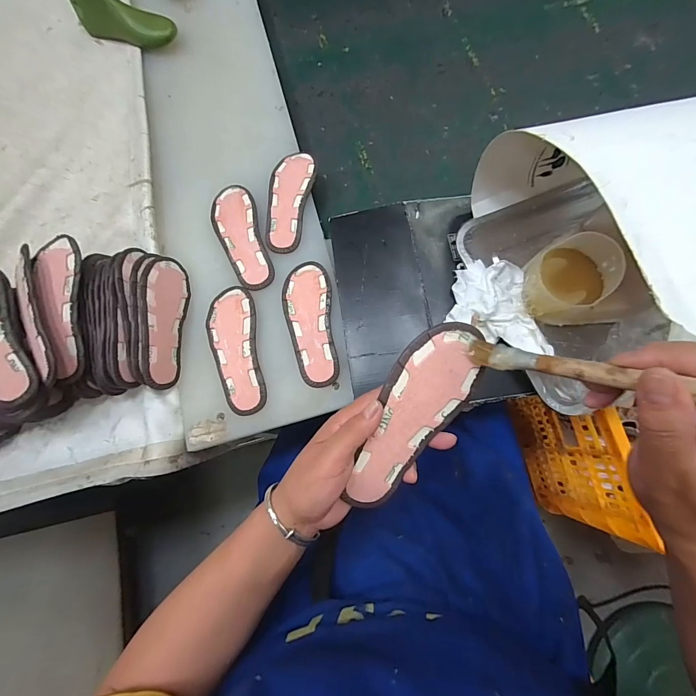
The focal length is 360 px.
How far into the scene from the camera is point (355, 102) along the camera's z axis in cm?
65.7

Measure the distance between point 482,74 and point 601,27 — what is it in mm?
284

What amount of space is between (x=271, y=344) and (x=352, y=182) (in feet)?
1.08

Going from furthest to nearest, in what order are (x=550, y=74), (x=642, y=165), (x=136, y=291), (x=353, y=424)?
(x=550, y=74) > (x=136, y=291) > (x=642, y=165) > (x=353, y=424)

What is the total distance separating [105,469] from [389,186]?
0.60 metres

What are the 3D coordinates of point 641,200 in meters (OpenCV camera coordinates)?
(0.263, -0.133, 0.312)

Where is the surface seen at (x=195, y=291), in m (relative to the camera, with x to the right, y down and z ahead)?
(-0.219, -0.082, 0.515)

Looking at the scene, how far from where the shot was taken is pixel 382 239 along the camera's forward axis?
523 millimetres

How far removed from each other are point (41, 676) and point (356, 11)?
1.59 m

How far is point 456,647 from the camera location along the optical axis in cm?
25.2

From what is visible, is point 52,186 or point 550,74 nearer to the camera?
point 52,186

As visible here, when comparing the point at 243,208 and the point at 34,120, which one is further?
the point at 34,120

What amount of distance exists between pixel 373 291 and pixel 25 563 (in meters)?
0.91

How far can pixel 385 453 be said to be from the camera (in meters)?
0.30

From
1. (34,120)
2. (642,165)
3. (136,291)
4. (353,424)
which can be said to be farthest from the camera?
(34,120)

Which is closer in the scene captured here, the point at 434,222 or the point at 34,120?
the point at 434,222

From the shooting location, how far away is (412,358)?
0.28 meters

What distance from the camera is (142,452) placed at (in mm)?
470

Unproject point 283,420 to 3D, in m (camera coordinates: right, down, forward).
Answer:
(-0.083, 0.094, 0.472)

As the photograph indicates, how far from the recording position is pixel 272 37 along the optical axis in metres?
0.69

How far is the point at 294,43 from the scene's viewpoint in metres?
0.69

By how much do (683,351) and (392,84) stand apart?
28.33 inches

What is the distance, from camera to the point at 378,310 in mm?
502
